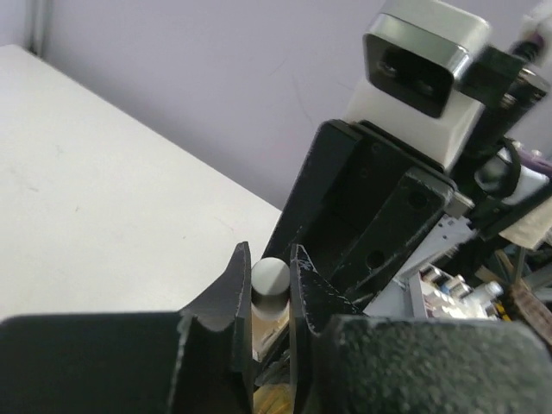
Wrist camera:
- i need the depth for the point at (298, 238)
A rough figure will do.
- 7 inches.
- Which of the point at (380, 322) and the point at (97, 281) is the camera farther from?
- The point at (97, 281).
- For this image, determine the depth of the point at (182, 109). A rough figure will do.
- 30 inches.
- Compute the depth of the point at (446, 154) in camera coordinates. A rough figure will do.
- 6 inches.
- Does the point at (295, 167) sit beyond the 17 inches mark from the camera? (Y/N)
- Y.
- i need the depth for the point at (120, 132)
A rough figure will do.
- 27 inches.
